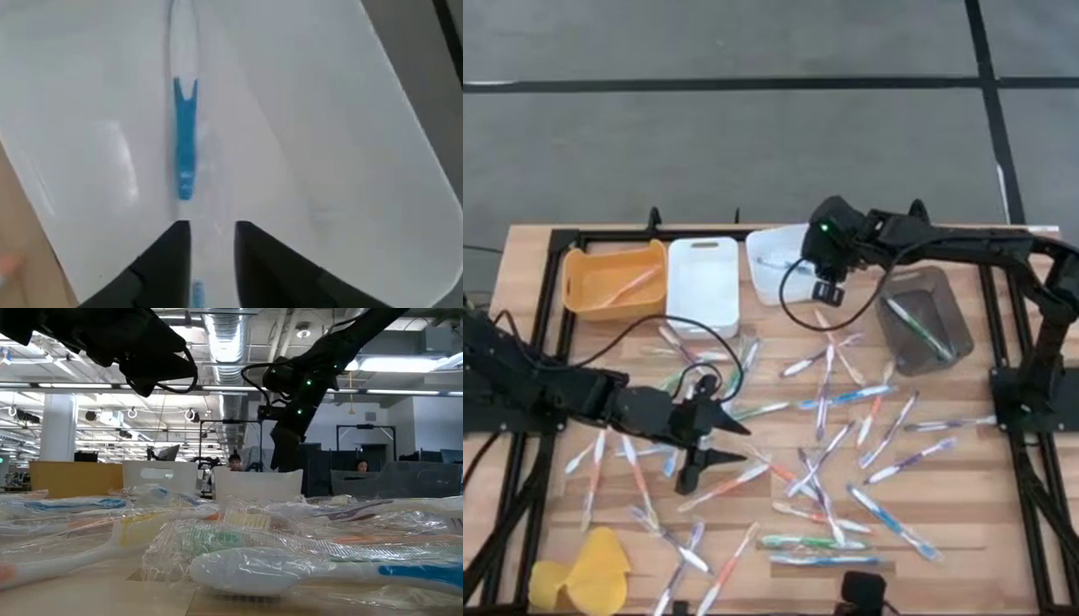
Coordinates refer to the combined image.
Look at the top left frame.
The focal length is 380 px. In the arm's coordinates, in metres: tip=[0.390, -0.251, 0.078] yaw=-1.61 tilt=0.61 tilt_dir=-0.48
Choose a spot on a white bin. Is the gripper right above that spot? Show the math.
White bin: at (364, 135)
Spot straight below the gripper: (152, 238)
Offset right in the picture ≈ 0.076 m
Offset up in the picture ≈ 0.042 m
Picture right, in the arm's axes = (cos(yaw), sin(yaw)) = (cos(-1.61), sin(-1.61)) = (-0.039, -0.999)
Picture up, in the arm's axes = (-sin(yaw), cos(yaw)) = (0.999, -0.039)
Move = offset right * picture right + offset up * picture up = 0.076 * (-0.039, -0.999) + 0.042 * (0.999, -0.039) = (0.039, -0.078) m
Target = tip + move = (0.390, -0.251) + (0.039, -0.078) = (0.429, -0.329) m
Length of the move = sqrt(0.039^2 + (-0.078)^2) = 0.087 m
Lined up (within 0.02 m)? 0.087 >= 0.02, so no
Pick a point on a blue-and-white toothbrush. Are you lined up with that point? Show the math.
Blue-and-white toothbrush: at (182, 88)
Spot straight below the gripper: (152, 238)
Offset right in the picture ≈ 0.012 m
Offset up in the picture ≈ 0.076 m
Picture right, in the arm's axes = (cos(yaw), sin(yaw)) = (cos(-1.61), sin(-1.61)) = (-0.039, -0.999)
Picture up, in the arm's axes = (-sin(yaw), cos(yaw)) = (0.999, -0.039)
Move = offset right * picture right + offset up * picture up = 0.012 * (-0.039, -0.999) + 0.076 * (0.999, -0.039) = (0.075, -0.015) m
Target = tip + move = (0.390, -0.251) + (0.075, -0.015) = (0.465, -0.266) m
Length of the move = sqrt(0.075^2 + (-0.015)^2) = 0.076 m
Lined up (within 0.02 m)? 0.076 >= 0.02, so no
